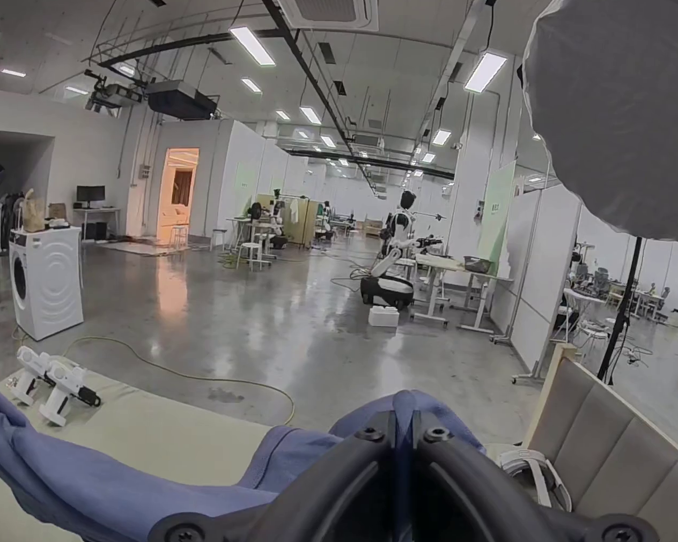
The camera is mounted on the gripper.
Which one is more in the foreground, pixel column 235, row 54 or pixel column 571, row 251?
pixel column 571, row 251
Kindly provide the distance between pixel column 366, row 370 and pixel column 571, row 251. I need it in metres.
1.92
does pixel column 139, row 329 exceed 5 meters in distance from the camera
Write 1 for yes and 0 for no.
0
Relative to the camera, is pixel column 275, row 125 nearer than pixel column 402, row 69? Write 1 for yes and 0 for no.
0
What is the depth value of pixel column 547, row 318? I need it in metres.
2.15
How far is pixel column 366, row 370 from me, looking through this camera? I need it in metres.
2.33
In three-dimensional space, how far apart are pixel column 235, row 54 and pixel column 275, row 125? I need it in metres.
2.24
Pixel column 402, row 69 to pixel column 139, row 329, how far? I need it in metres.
6.77
